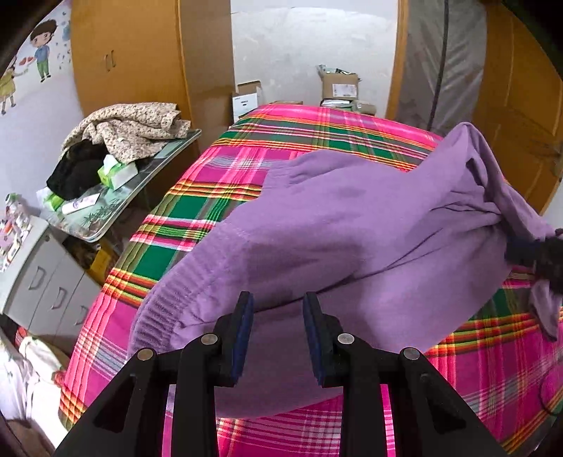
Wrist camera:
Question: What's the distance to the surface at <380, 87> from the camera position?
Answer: About 942 mm.

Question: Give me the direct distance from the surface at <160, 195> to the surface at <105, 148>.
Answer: About 514 mm.

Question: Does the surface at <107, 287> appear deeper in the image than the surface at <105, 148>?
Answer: No.

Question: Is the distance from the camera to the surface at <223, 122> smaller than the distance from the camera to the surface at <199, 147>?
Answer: No.

